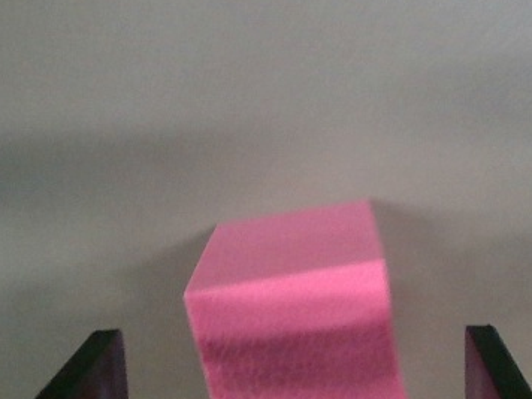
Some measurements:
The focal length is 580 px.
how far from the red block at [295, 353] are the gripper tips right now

About 0.7 centimetres.

